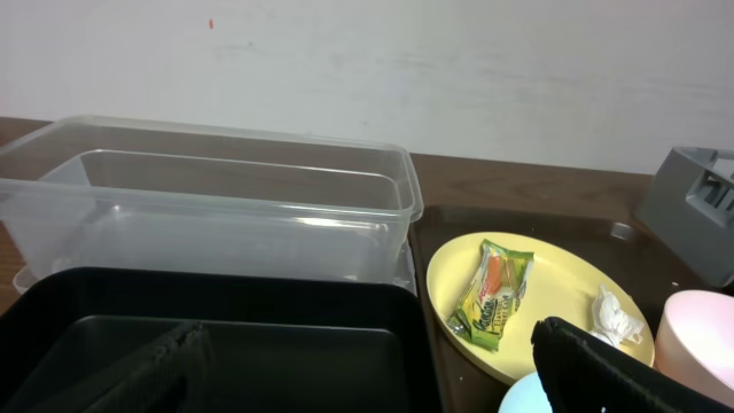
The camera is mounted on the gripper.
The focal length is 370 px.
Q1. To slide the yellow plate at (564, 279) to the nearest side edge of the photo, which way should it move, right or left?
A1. right

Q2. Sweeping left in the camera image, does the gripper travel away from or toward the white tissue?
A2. away from

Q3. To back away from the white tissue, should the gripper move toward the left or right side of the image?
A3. left

